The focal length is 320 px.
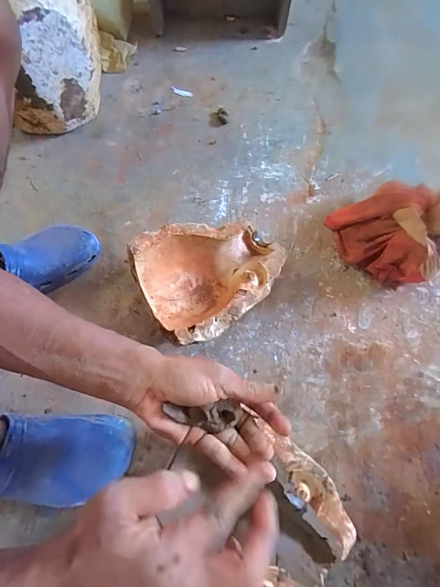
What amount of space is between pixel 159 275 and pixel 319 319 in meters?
0.280

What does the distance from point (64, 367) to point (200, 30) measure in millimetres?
984

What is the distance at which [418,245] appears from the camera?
1.566 feet

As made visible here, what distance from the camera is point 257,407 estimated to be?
337 millimetres

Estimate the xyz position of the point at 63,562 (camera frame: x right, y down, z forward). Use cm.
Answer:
(-11.2, 19.1, 23.6)

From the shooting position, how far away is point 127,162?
661 millimetres

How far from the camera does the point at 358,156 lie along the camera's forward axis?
668 mm

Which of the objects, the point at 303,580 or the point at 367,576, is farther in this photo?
the point at 367,576

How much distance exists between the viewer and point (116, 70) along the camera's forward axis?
0.769m

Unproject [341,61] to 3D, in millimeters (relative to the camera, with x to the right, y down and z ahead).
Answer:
(297, -571, 772)

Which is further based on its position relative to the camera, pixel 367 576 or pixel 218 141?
pixel 218 141

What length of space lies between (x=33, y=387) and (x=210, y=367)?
354mm

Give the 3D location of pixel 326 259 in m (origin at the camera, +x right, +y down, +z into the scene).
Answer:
(0.194, -0.063, 0.600)

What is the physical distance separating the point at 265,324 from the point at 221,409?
24.9cm

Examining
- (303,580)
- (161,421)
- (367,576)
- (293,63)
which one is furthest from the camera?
(293,63)

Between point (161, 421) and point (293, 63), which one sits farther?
point (293, 63)

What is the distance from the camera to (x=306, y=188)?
2.153ft

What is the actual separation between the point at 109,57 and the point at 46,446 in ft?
2.858

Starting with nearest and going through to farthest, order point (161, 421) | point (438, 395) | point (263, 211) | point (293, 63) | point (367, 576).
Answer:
1. point (161, 421)
2. point (367, 576)
3. point (438, 395)
4. point (263, 211)
5. point (293, 63)

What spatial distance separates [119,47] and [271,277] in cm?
71.6

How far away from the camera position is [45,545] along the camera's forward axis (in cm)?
24.7

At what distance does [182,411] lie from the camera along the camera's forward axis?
0.320 metres

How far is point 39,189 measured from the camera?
2.147ft
